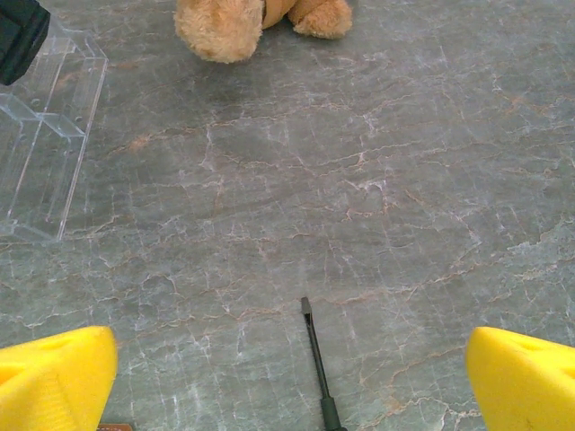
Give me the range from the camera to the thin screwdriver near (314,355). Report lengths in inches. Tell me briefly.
9.3 inches from the camera.

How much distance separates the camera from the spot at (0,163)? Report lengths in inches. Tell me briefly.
Around 11.6 inches.

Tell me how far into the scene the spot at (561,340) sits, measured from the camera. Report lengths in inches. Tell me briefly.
Maybe 9.7 inches.

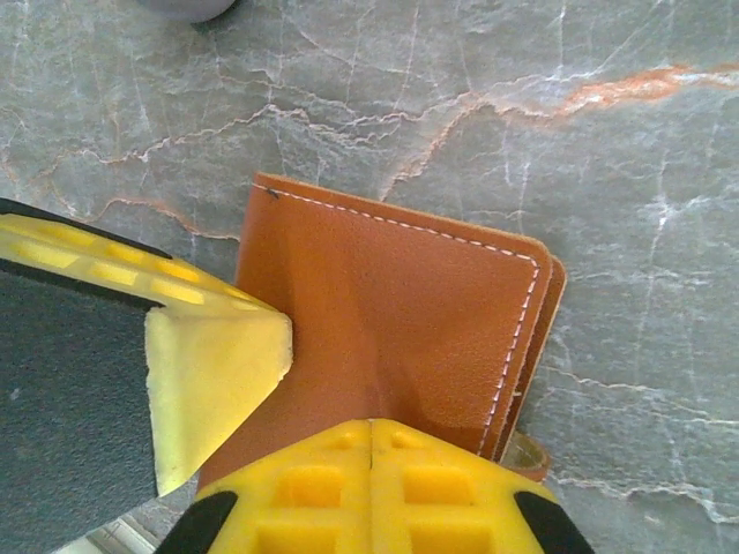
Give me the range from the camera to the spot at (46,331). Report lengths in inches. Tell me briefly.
2.6 inches from the camera.

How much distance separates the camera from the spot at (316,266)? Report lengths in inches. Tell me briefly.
Around 4.1 inches.

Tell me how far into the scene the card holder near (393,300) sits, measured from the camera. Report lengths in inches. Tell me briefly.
Maybe 3.8 inches.

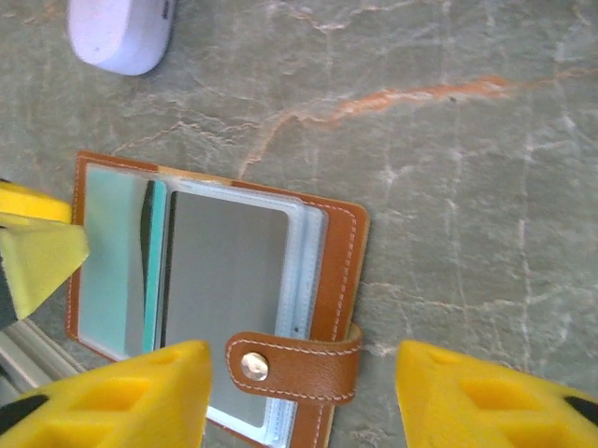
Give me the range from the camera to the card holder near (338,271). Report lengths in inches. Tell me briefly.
4.8 inches from the camera.

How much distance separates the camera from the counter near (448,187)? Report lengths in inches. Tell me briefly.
Around 4.4 inches.

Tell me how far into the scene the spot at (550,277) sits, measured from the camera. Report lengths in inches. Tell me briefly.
Maybe 4.0 inches.

